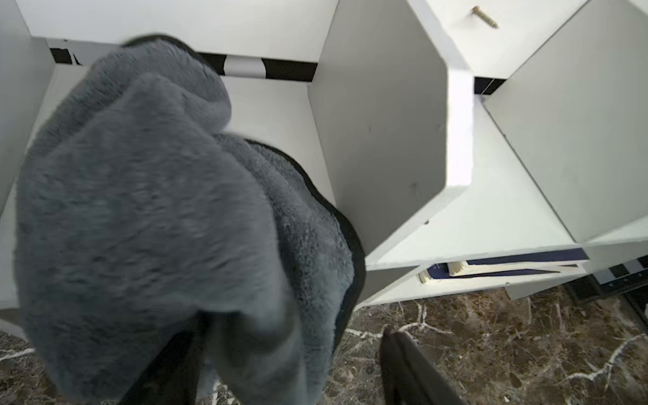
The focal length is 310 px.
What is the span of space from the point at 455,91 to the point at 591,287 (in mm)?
601

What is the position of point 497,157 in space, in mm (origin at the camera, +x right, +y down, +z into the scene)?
(150, -38, 287)

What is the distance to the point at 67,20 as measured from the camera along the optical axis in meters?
0.157

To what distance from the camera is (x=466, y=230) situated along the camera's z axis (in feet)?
0.769

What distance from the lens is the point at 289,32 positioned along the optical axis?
20.5 cm

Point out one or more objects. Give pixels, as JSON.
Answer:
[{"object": "cloth", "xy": [152, 209]}]

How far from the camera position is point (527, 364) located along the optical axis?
0.500m

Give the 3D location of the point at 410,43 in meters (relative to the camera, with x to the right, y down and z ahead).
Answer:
(0.038, -0.067, 0.137)

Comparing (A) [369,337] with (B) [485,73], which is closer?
(B) [485,73]

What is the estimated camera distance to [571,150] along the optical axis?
25.8cm

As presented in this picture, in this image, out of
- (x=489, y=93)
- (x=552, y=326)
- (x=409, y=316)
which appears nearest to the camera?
(x=489, y=93)

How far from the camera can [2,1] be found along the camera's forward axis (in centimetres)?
13.4

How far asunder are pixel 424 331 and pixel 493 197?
0.271 metres

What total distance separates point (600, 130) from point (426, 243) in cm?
15.3

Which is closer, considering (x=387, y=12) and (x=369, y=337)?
(x=387, y=12)

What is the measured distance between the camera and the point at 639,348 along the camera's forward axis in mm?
582

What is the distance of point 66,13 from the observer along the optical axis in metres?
0.154

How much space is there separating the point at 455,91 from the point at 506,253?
0.540 ft
